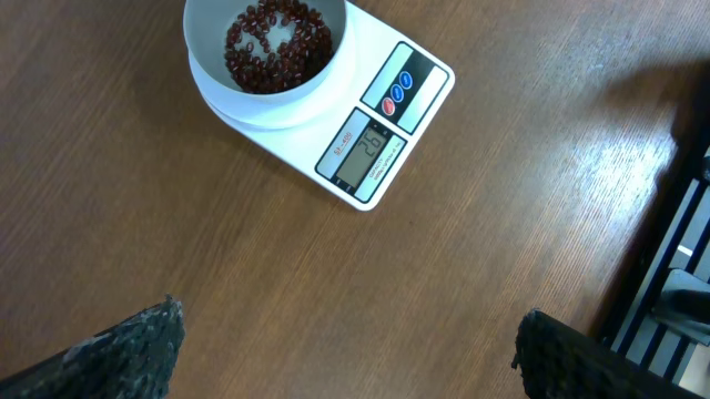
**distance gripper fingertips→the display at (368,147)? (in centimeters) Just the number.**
23.5

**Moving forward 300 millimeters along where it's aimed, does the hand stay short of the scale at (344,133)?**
No

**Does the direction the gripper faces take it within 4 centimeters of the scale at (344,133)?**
Yes

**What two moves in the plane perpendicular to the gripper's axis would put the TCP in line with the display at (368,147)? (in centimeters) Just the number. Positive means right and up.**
[1.2, -2.6]

